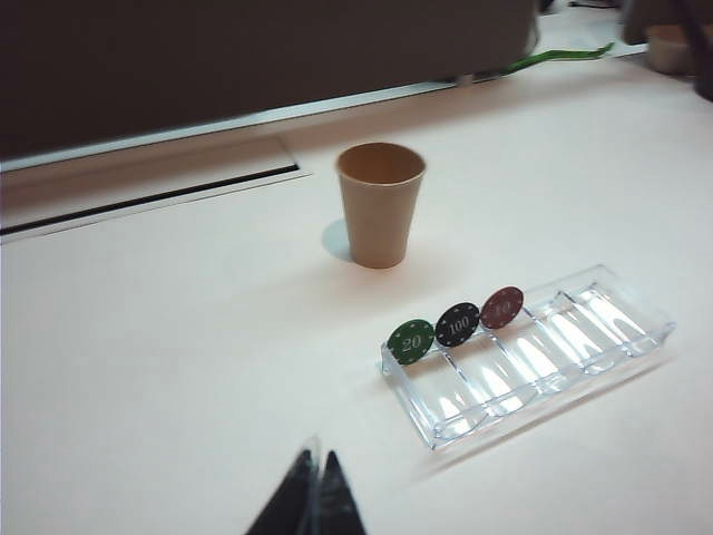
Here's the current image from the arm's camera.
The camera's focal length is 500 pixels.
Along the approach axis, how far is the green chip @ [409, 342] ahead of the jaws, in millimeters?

224

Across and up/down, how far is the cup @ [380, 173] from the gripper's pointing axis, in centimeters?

1.9 right, 6.4 down

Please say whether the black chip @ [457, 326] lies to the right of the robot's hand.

Yes.

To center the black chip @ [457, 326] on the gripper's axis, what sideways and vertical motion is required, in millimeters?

74 right, 138 down

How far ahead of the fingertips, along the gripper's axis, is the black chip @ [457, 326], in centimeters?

24.2

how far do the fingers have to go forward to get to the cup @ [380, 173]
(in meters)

0.370

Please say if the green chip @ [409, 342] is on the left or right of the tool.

right

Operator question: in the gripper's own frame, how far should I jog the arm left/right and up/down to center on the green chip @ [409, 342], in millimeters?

38 right, 140 down

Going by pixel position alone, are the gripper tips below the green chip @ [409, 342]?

Yes.

